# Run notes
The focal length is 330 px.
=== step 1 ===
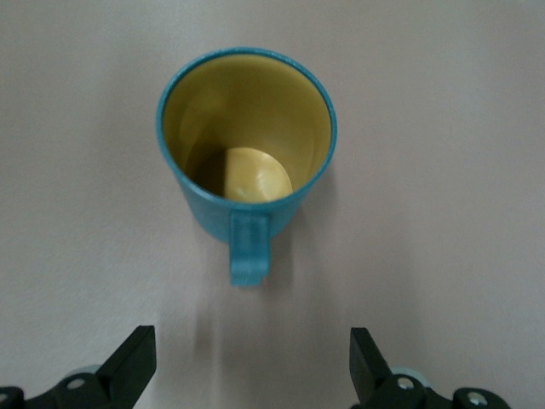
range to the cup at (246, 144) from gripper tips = 128 millimeters
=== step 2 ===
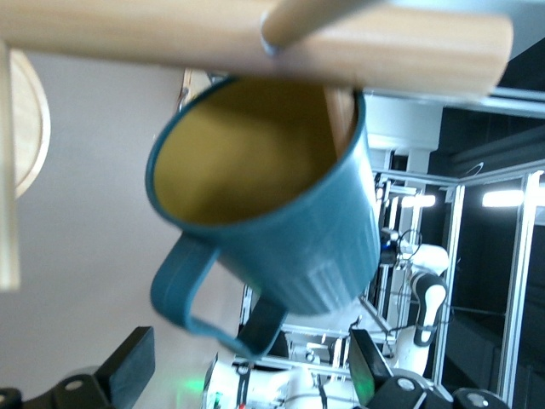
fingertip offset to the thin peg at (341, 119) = 33 millimeters to the right; 97 millimeters up; 43 millimeters back
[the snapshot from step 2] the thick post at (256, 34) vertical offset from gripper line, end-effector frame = 117 millimeters up
